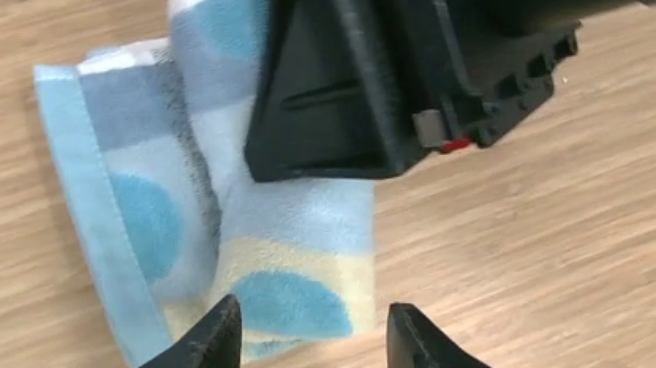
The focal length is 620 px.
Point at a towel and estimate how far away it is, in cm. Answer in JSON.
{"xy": [147, 117], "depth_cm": 23.0}
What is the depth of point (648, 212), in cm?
29.2
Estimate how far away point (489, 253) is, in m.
0.276
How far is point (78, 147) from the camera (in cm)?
22.2
